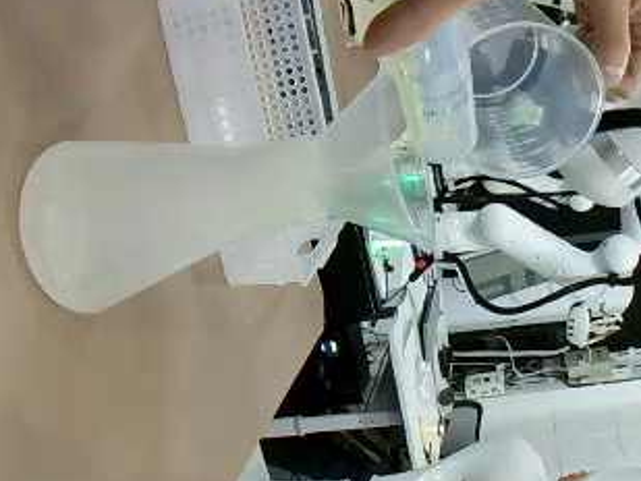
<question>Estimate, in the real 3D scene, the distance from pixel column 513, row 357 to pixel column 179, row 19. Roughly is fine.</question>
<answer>4.50 meters</answer>
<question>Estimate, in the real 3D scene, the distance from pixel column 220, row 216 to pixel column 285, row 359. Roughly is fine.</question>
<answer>0.43 meters</answer>
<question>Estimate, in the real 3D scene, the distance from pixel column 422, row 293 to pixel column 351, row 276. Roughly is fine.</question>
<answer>0.49 meters</answer>
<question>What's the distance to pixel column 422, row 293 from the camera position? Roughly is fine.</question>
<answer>2.36 meters</answer>
